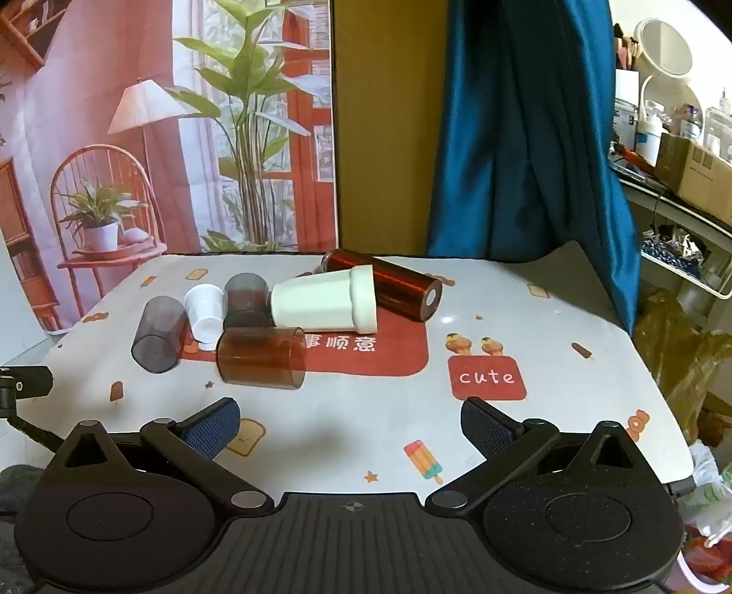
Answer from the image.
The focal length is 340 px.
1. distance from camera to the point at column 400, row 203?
27 inches
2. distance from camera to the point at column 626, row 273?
15 inches
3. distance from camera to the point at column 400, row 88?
21 inches
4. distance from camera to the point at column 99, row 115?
23 inches
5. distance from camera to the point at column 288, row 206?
32 inches
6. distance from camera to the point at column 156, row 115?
25 inches
